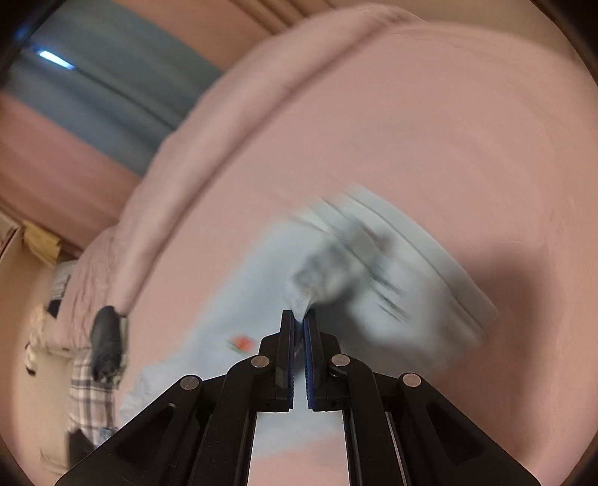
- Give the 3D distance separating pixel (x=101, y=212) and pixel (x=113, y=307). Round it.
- 95 centimetres.
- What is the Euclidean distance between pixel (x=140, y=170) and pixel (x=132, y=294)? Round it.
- 86 centimetres.
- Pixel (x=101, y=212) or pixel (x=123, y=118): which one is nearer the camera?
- Pixel (x=123, y=118).
